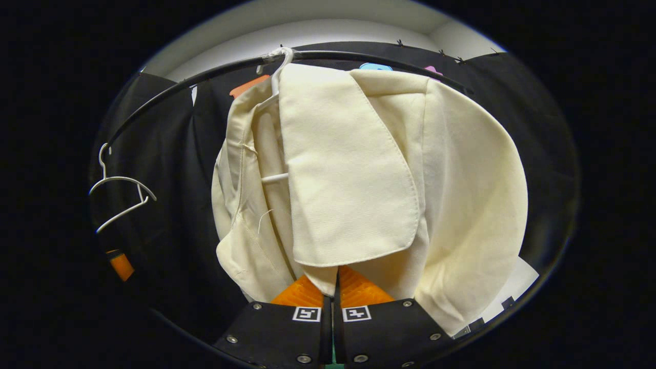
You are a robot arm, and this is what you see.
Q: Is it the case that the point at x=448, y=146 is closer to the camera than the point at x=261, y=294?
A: yep
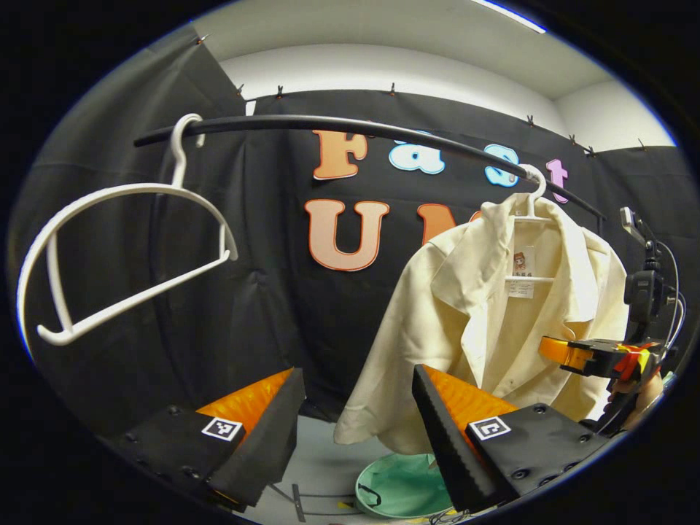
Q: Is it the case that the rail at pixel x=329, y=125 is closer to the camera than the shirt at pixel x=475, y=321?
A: yep
